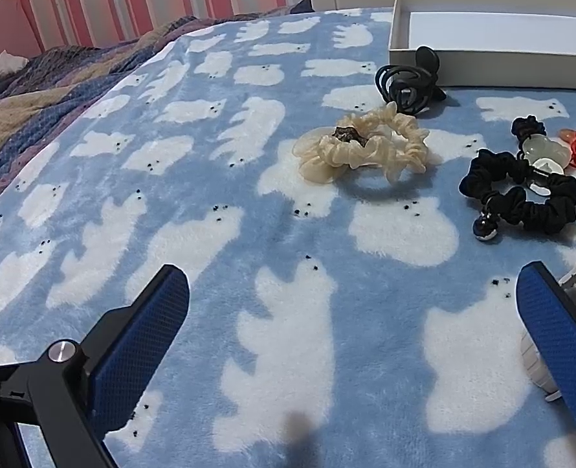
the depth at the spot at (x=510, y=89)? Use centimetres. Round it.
29cm
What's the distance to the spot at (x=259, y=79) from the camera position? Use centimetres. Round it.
38cm
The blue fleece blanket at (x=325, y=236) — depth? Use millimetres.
217mm
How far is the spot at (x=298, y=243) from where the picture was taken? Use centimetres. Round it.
22cm
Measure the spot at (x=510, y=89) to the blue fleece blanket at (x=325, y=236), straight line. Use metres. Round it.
0.22m
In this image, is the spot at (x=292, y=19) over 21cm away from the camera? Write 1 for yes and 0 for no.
1
